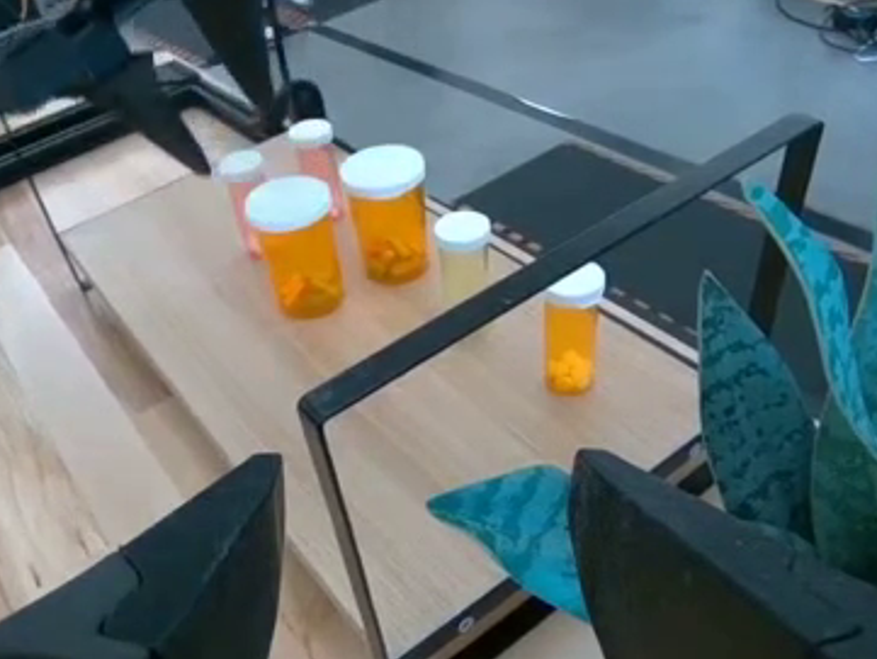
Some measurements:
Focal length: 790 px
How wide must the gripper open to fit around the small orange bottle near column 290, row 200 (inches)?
1.4 in

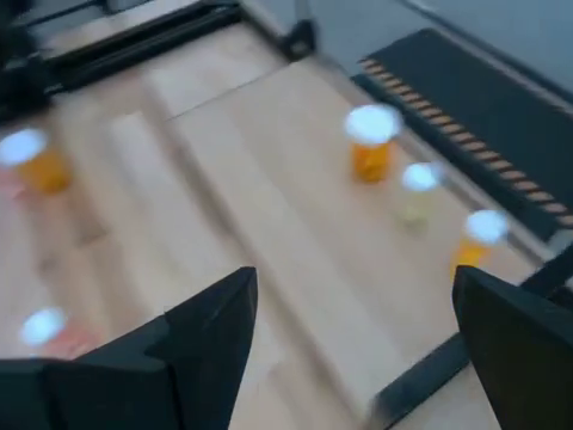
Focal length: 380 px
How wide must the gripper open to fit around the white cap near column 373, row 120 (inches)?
1.9 in

